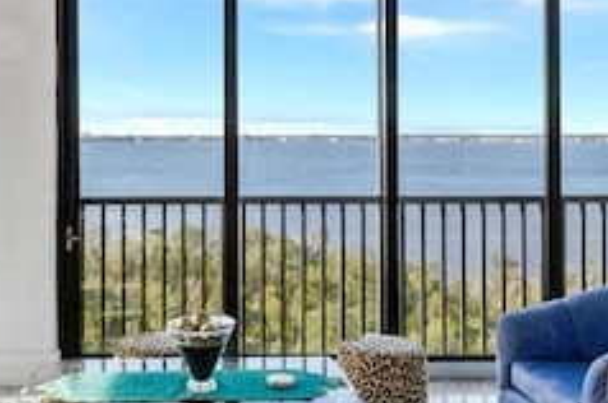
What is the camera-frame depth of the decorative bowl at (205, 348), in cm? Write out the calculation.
Opposite edges: (200, 313), (200, 393)
True size across the view ≈ 27.4 cm
Apparent size = 393 - 313 = 80 px
Focal length ≈ 870 px
Depth = focal length * true size / apparent size = 870 * 27.4 / 80 = 298.0 cm
